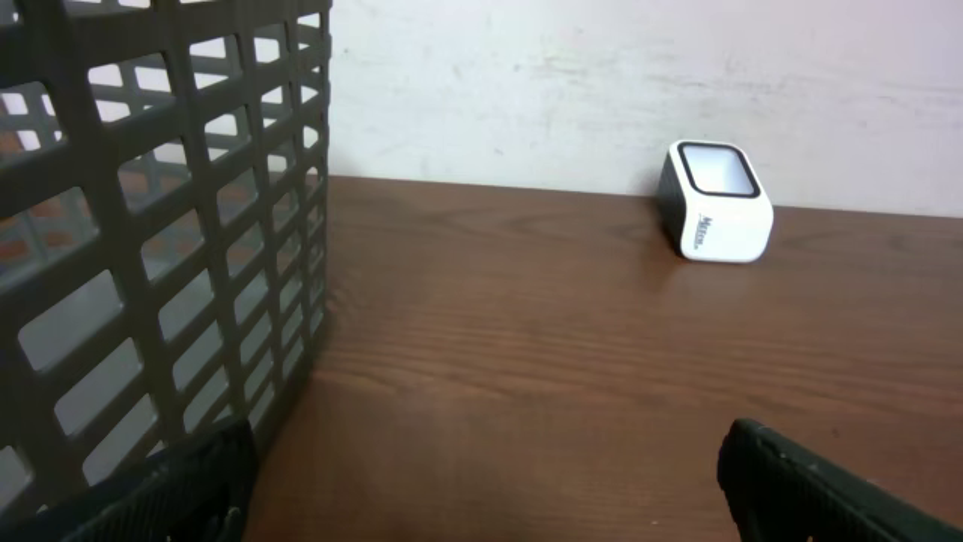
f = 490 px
Query: In 3D, how far are the fingertips from the white barcode scanner (inches)?
Result: 18 inches.
